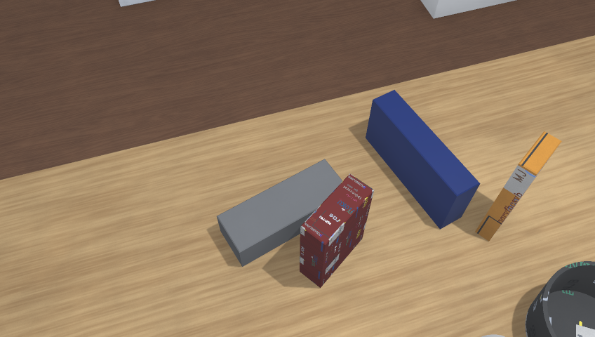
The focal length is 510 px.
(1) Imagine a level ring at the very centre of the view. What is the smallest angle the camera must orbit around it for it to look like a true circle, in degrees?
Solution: 34
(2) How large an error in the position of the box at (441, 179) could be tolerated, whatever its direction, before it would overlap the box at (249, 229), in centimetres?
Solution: 5.8
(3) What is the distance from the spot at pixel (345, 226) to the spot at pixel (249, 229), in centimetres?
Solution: 8.9
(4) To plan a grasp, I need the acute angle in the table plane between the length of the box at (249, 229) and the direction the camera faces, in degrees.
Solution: 57
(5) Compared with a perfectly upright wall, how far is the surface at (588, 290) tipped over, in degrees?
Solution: 6
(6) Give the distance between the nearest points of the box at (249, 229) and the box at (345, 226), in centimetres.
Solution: 1.2
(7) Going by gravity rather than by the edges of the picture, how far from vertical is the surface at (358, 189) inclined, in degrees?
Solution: 90
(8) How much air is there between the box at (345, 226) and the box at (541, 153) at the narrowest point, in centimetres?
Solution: 10.0
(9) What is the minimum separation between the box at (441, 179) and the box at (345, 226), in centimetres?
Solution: 6.5
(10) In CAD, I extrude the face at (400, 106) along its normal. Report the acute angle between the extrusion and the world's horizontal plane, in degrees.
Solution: 90
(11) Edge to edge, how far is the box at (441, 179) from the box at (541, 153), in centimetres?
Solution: 1.7
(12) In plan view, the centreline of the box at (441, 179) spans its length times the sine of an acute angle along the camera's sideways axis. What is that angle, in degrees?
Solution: 30
